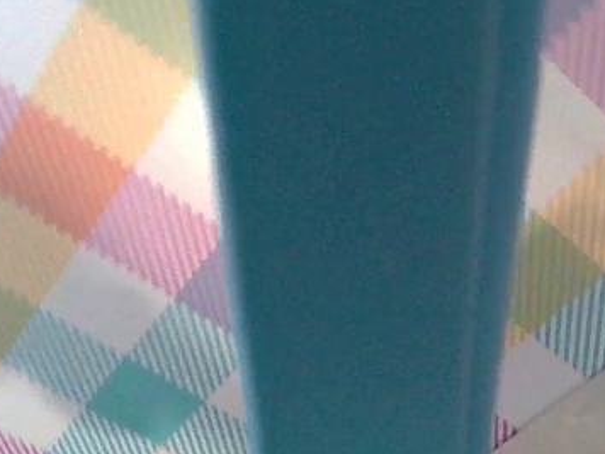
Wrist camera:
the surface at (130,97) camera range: 51cm
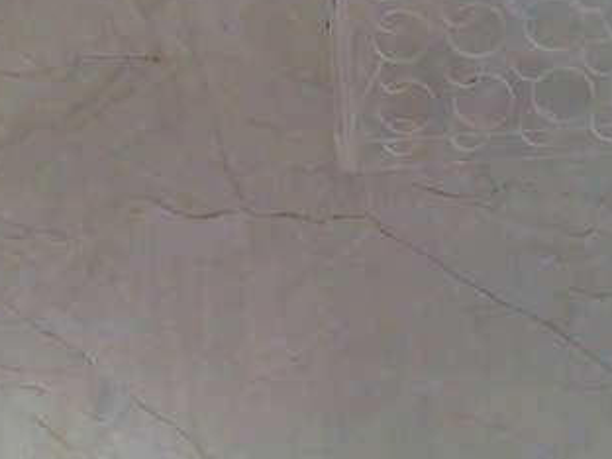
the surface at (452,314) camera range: 22cm
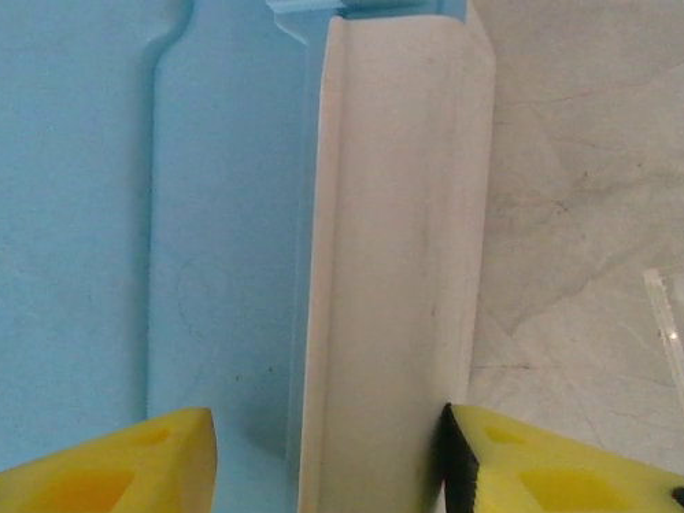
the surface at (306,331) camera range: 9cm
